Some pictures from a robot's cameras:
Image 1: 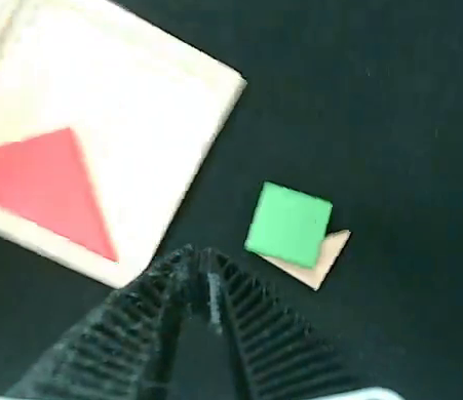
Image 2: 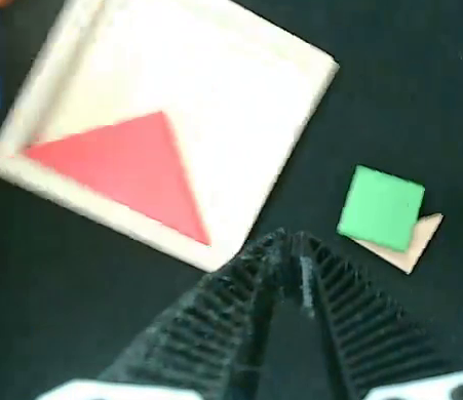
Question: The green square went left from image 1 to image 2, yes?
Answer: No

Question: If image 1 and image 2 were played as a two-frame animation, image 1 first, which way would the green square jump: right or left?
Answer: Right

